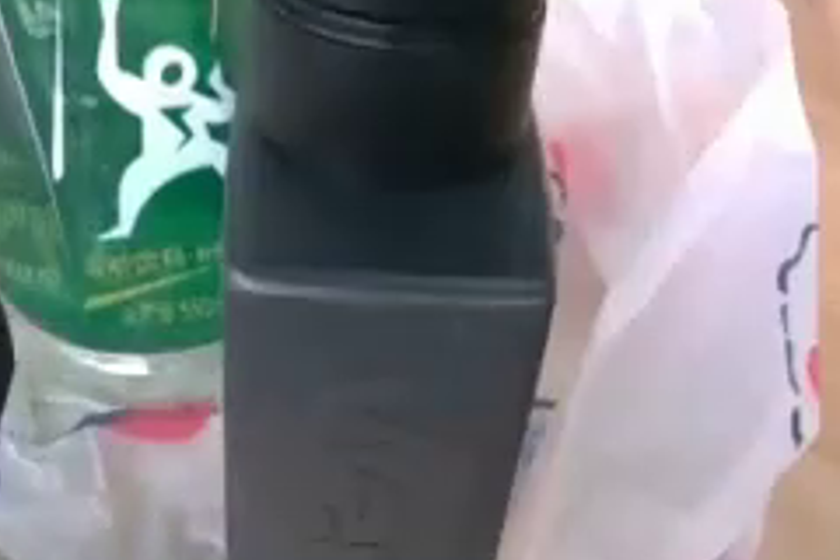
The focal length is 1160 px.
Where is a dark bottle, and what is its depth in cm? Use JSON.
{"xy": [390, 299], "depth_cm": 10.9}
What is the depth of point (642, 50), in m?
0.24
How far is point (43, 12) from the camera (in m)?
0.18
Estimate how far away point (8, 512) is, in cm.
21.1
